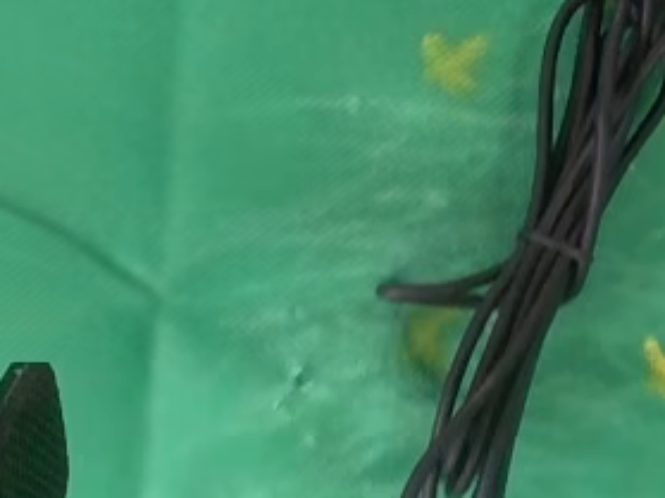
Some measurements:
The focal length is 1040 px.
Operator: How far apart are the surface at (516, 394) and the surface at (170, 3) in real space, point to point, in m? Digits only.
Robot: 0.113
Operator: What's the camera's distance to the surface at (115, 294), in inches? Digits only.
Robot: 9.0
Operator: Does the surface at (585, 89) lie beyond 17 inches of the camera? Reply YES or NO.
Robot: NO
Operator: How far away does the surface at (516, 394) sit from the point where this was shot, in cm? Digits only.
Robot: 23.2
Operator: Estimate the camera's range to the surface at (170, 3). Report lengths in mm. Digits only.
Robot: 223
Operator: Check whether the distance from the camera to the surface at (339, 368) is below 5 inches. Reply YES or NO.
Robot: NO
